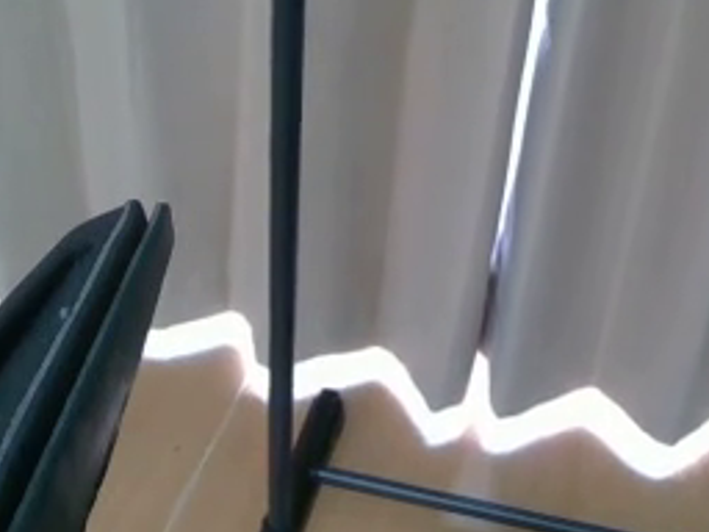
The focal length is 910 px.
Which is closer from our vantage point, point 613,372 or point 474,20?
point 474,20

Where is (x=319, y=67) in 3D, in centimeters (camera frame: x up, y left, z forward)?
(19.3, 3.3, 88.0)

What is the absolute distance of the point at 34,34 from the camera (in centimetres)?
95.9

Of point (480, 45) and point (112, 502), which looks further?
point (112, 502)

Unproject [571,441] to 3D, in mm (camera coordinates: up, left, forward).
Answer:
(-211, -261, 1072)

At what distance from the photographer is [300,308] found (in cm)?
106.5

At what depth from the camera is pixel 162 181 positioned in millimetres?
1022

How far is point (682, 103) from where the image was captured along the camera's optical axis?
2.598 feet

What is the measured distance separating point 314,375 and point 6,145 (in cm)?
44.5

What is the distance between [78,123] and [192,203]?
0.484 ft

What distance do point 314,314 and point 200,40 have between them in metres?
0.34

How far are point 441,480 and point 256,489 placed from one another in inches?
8.40

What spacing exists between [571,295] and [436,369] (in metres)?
0.20

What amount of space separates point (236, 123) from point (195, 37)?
0.10 m

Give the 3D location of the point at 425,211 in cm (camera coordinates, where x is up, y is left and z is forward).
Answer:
(5.7, -7.3, 93.4)

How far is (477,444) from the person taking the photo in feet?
3.59

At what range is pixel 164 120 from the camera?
98.0 cm

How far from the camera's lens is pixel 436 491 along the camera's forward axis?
102.5 centimetres

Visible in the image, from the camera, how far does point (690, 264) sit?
0.89 metres

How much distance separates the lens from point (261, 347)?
1.13 meters

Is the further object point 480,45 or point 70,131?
point 70,131
